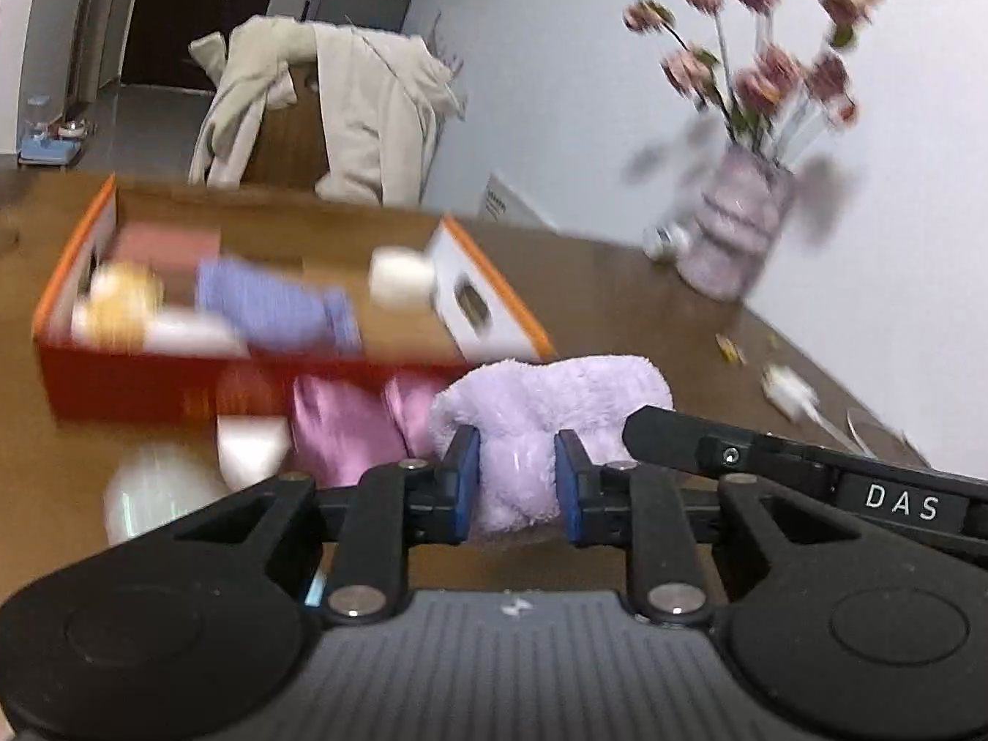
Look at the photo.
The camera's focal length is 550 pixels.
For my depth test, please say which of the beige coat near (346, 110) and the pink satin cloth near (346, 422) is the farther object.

The beige coat.

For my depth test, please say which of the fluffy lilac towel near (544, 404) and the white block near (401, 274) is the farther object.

The white block.

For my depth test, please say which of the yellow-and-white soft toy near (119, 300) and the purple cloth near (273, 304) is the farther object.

The purple cloth.

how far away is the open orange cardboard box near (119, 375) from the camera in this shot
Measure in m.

0.230 m.

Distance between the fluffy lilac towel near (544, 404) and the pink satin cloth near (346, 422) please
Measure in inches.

6.3 in.

